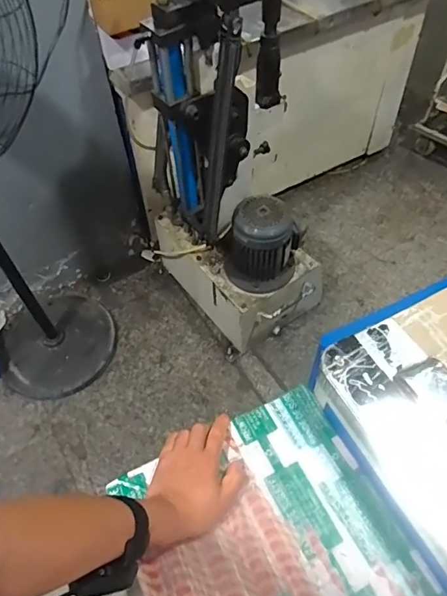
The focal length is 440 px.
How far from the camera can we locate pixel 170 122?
1.04 metres

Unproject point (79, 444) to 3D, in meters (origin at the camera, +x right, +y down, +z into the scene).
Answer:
(-0.448, 0.454, 1.345)

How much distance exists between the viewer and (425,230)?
181.6 cm

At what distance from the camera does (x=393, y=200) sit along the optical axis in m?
1.92

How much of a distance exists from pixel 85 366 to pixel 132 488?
3.016 feet

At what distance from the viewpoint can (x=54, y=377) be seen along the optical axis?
1.45 m

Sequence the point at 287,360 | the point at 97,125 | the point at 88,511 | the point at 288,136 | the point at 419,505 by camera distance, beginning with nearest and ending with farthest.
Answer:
the point at 88,511 → the point at 419,505 → the point at 97,125 → the point at 287,360 → the point at 288,136

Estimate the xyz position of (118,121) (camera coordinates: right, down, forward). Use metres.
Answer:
(-0.319, -0.535, 1.349)

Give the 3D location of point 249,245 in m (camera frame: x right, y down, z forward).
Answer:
(0.070, -0.142, 1.211)

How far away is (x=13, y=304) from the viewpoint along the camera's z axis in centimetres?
160.4

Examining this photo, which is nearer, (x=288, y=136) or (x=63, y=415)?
(x=63, y=415)

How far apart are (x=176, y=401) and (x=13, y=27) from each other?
3.394 feet

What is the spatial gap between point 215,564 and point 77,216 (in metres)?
1.26

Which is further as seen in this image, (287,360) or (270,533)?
(287,360)

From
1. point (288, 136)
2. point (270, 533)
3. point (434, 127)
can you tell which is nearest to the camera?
point (270, 533)

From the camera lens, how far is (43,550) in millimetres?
346

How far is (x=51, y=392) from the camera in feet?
4.68

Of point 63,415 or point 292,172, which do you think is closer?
point 63,415

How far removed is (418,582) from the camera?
51.4cm

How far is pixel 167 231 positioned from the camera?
1487mm

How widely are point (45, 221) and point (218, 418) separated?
1.09 metres

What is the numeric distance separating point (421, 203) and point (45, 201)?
1.49m

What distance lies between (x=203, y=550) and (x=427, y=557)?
0.27m
